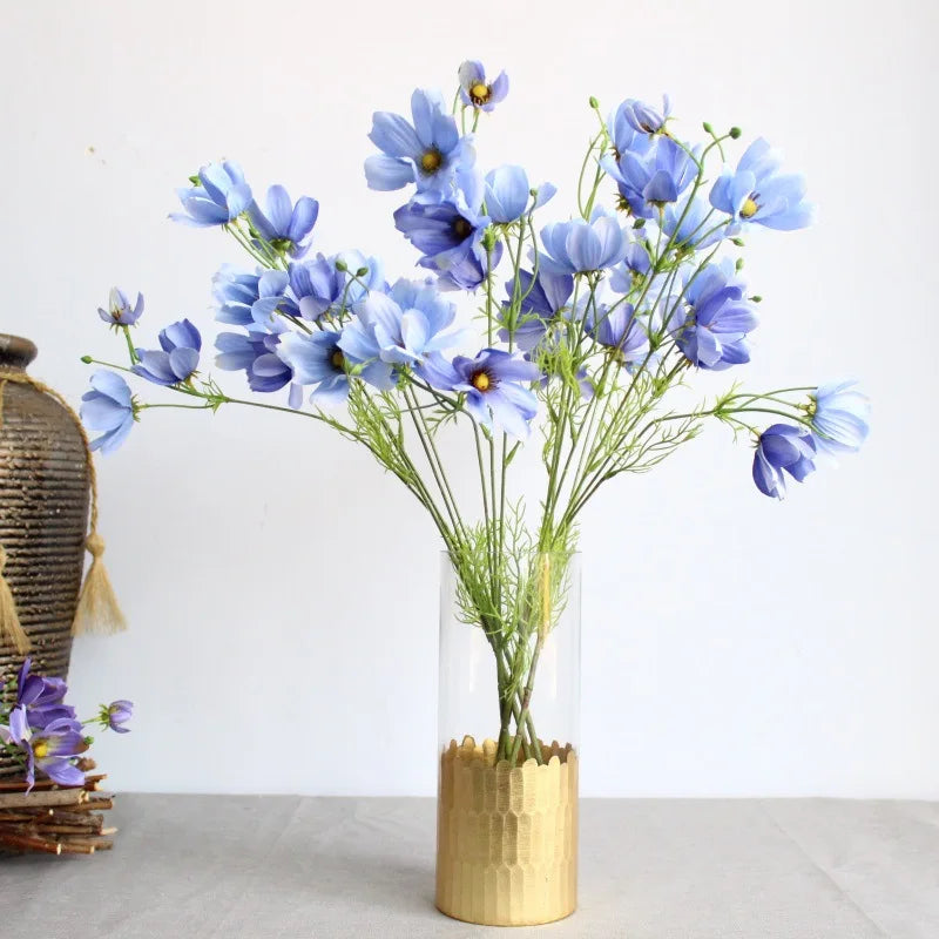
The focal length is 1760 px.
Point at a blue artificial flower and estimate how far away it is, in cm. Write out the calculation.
Pixel: (399, 331)
Opposite edges: (348, 359), (451, 303)
Size in the image = sqrt((451 - 348)^2 + (359 - 303)^2) = 117 px
Actual size ≈ 7.4 cm
Distance from the camera = focal length * actual size / size in the image = 1760 * 7.4 / 117 = 111.3 cm
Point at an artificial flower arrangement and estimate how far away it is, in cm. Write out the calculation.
Pixel: (517, 355)
Opposite edges: (88, 360), (851, 384)
Size in the image = sqrt((851 - 88)^2 + (384 - 360)^2) = 763 px
Actual size ≈ 51.8 cm
Distance from the camera = focal length * actual size / size in the image = 1760 * 51.8 / 763 = 119.5 cm
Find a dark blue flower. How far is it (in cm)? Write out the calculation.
Pixel: (492, 389)
Opposite edges: (441, 362), (536, 412)
Size in the image = sqrt((536 - 441)^2 + (412 - 362)^2) = 107 px
Actual size ≈ 6.8 cm
Distance from the camera = focal length * actual size / size in the image = 1760 * 6.8 / 107 = 111.9 cm
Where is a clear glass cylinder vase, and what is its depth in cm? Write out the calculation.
Pixel: (507, 738)
Opposite edges: (504, 925), (514, 559)
Size in the image = sqrt((514 - 504)^2 + (925 - 559)^2) = 366 px
Actual size ≈ 25.5 cm
Distance from the camera = focal length * actual size / size in the image = 1760 * 25.5 / 366 = 122.6 cm
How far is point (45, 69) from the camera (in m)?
1.563
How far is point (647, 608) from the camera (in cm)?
155.1
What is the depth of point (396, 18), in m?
1.559
